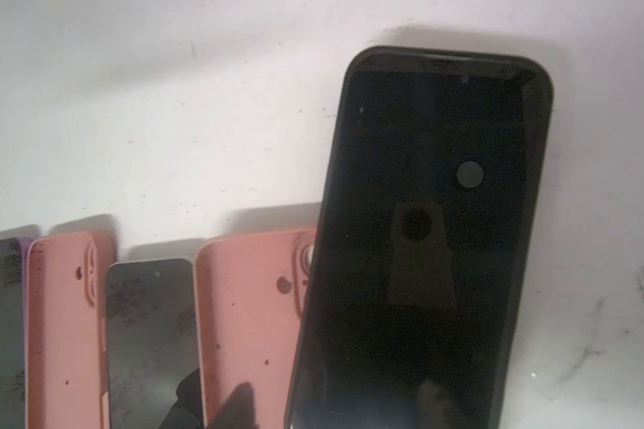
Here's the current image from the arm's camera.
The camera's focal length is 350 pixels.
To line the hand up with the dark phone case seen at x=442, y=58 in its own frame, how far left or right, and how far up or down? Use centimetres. The sideways and vertical offset from the gripper's axis to the dark phone case seen at x=442, y=58 is 4 centimetres to the right and 7 centimetres up.
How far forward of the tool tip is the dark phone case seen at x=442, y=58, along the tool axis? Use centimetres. The dark phone case seen at x=442, y=58 is 8 centimetres ahead.
